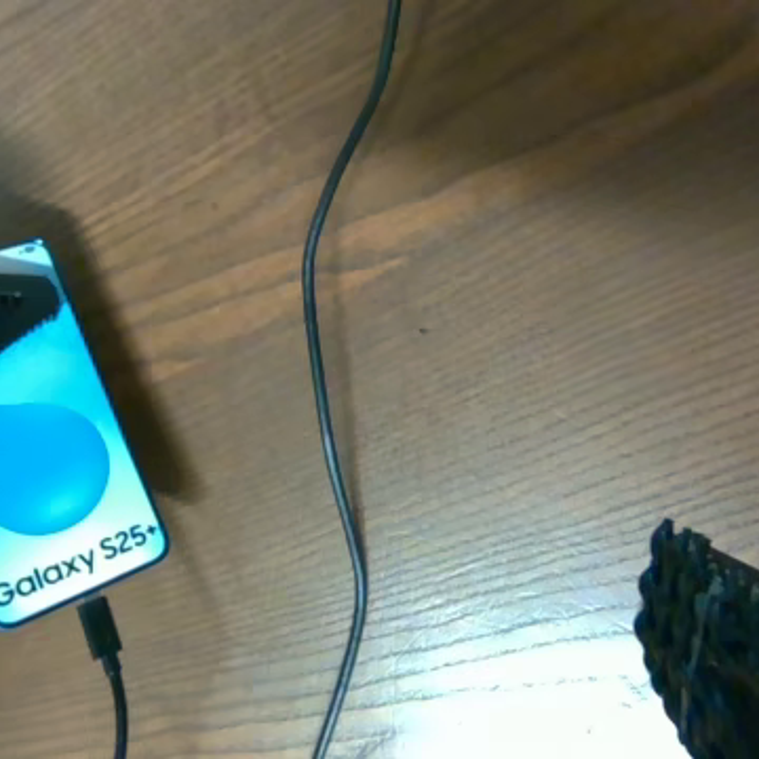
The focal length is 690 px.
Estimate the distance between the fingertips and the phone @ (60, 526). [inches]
8.2 in.
